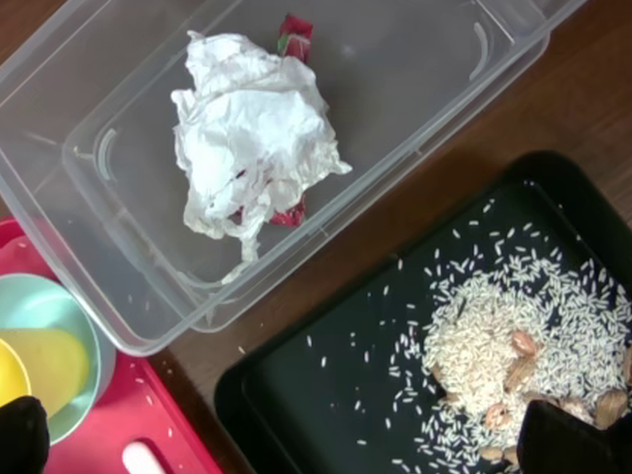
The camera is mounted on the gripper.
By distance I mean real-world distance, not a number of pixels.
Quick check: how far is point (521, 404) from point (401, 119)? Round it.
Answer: 21 cm.
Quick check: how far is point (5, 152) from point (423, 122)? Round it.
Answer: 27 cm.
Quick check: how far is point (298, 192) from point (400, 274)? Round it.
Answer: 9 cm.
